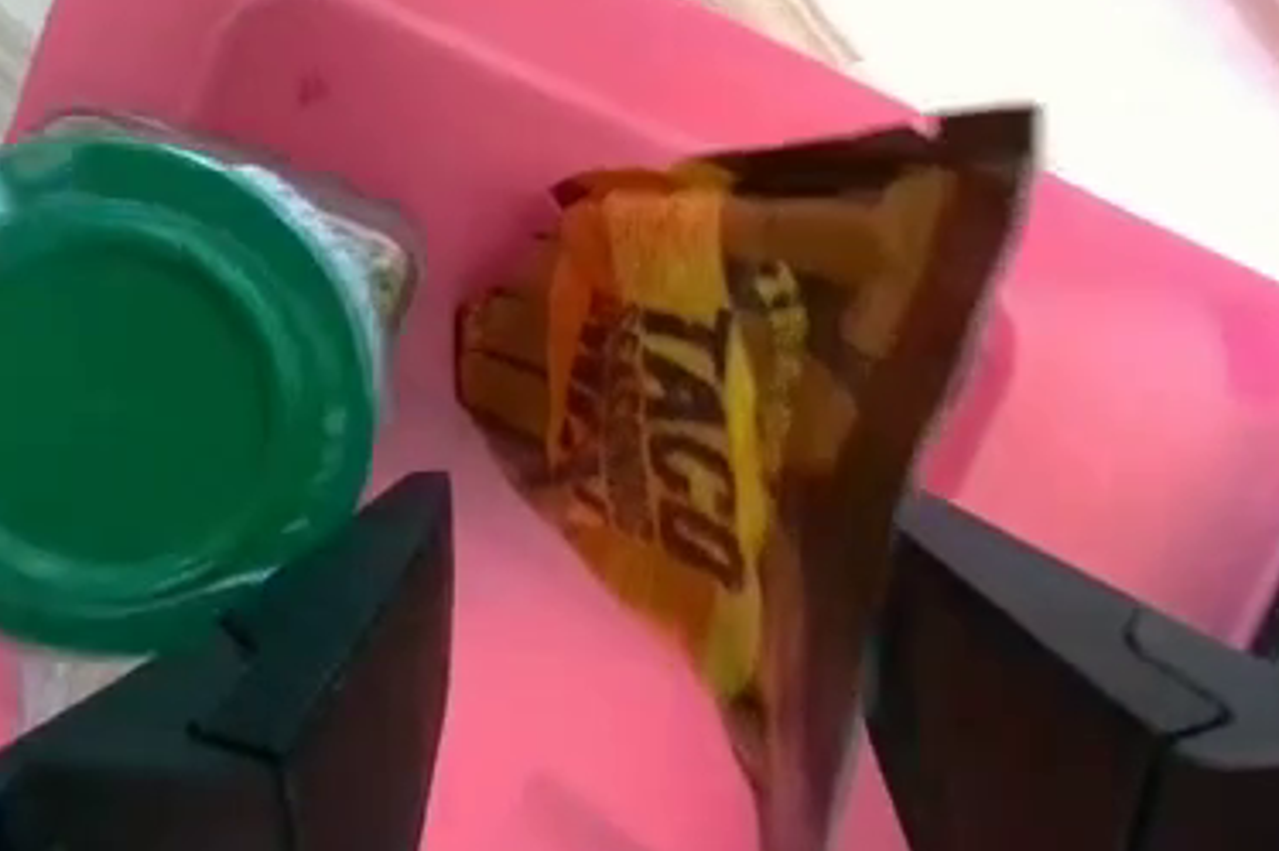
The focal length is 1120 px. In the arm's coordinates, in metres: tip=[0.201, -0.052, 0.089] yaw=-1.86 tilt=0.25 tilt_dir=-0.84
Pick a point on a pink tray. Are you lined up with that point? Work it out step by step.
Pink tray: at (316, 8)
Spot straight below the gripper: (614, 456)
Gap right in the image ≈ -0.039 m
Gap up in the image ≈ 0.062 m
Image right, in the arm's axes = (cos(yaw), sin(yaw)) = (cos(-1.86), sin(-1.86)) = (-0.285, -0.958)
Image up, in the arm's axes = (-sin(yaw), cos(yaw)) = (0.958, -0.285)
Move = gap right · image right + gap up · image up = -0.039 · (-0.285, -0.958) + 0.062 · (0.958, -0.285) = (0.071, 0.020) m
Target = tip + move = (0.201, -0.052) + (0.071, 0.020) = (0.272, -0.032) m
Length of the move = √(0.071² + 0.020²) = 0.074 m
Lined up (within 0.02 m)? 0.074 ≥ 0.02, so no
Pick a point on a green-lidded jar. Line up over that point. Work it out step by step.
Green-lidded jar: at (121, 312)
Spot straight below the gripper: (614, 456)
Gap right in the image ≈ -0.047 m
Gap up in the image ≈ 0.024 m
Image right, in the arm's axes = (cos(yaw), sin(yaw)) = (cos(-1.86), sin(-1.86)) = (-0.285, -0.958)
Image up, in the arm's axes = (-sin(yaw), cos(yaw)) = (0.958, -0.285)
Move = gap right · image right + gap up · image up = -0.047 · (-0.285, -0.958) + 0.024 · (0.958, -0.285) = (0.036, 0.038) m
Target = tip + move = (0.201, -0.052) + (0.036, 0.038) = (0.237, -0.014) m
Length of the move = √(0.036² + 0.038²) = 0.052 m
Lined up before the move (within 0.02 m)? 0.052 ≥ 0.02, so no
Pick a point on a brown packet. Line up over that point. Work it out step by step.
Brown packet: at (713, 360)
Spot straight below the gripper: (614, 456)
Gap right in the image ≈ 0.008 m
Gap up in the image ≈ 0.015 m
Image right, in the arm's axes = (cos(yaw), sin(yaw)) = (cos(-1.86), sin(-1.86)) = (-0.285, -0.958)
Image up, in the arm's axes = (-sin(yaw), cos(yaw)) = (0.958, -0.285)
Move = gap right · image right + gap up · image up = 0.008 · (-0.285, -0.958) + 0.015 · (0.958, -0.285) = (0.012, -0.012) m
Target = tip + move = (0.201, -0.052) + (0.012, -0.012) = (0.213, -0.064) m
Length of the move = √(0.012² + (-0.012)²) = 0.017 m
Lined up before the move (within 0.02 m)? 0.017 < 0.02, so yes
